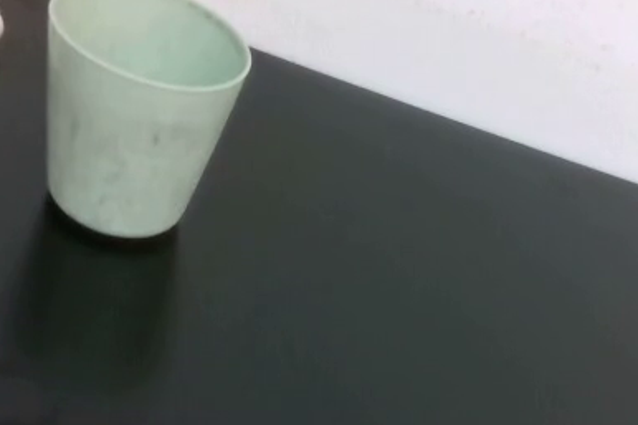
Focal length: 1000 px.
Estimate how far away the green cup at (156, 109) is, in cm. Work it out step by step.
True size ≈ 7.1 cm
Edge pixels: (48, 109), (230, 109)
Size in pixels = 230 − 48 = 182 px
Distance from the camera = focal length × true size ÷ size in pixels = 1000 × 7.1 ÷ 182 = 39.0 cm
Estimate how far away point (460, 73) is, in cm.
60.8
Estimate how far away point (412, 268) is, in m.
0.489
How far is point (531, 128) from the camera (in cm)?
62.8
